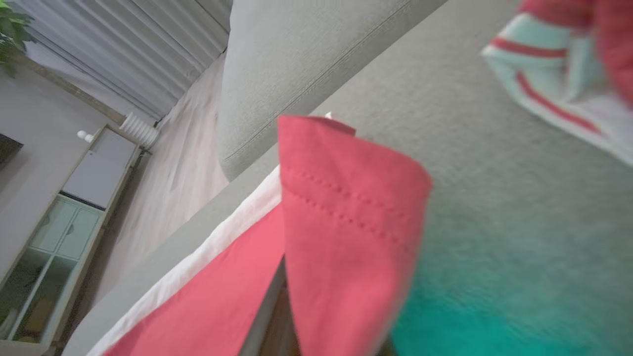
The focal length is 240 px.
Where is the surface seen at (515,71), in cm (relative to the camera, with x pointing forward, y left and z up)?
(9.6, -8.1, 5.1)

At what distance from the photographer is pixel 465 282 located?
0.087 metres

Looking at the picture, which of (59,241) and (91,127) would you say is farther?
(91,127)

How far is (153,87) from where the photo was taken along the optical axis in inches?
120.99

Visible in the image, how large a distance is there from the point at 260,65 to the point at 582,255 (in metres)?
0.485

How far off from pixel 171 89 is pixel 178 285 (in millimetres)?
3787

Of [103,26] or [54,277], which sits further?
[103,26]

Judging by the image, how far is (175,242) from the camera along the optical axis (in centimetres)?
29.2

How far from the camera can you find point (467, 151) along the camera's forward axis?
11.1cm

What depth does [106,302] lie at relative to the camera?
1.148 ft

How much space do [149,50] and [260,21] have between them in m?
3.154

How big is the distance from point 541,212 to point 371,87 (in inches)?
5.78

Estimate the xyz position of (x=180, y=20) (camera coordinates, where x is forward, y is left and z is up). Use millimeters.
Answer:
(2669, 1535, 2008)

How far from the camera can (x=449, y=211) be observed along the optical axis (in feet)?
0.336

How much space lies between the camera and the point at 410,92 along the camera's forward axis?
0.516ft

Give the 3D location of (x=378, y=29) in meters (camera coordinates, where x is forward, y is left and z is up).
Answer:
(0.317, -0.081, 0.222)

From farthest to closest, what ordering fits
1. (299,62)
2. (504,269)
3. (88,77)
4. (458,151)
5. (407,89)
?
(88,77)
(299,62)
(407,89)
(458,151)
(504,269)

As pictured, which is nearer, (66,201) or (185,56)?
(66,201)

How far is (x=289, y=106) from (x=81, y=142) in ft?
10.069

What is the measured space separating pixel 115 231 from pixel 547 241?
2623mm

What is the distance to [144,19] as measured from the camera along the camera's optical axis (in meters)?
2.590

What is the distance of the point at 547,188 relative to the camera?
85 mm

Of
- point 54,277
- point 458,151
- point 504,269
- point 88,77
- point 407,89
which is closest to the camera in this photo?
point 504,269
